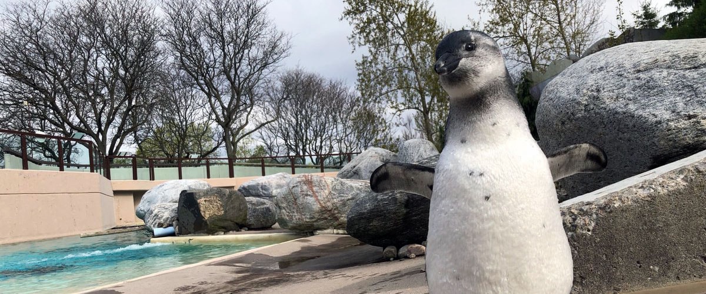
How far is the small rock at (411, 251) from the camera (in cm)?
598.4
